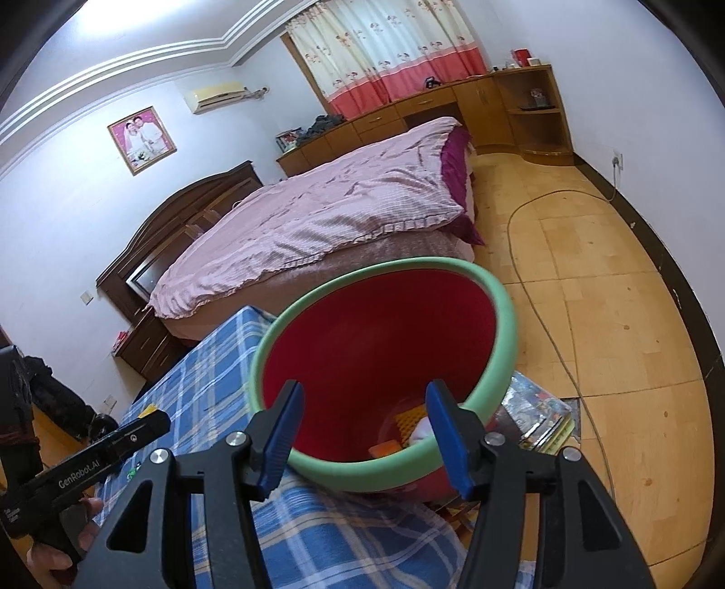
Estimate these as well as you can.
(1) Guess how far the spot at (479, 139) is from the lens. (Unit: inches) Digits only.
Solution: 83.1
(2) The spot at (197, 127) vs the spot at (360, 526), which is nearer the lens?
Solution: spot at (360, 526)
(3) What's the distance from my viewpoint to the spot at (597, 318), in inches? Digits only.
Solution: 26.6
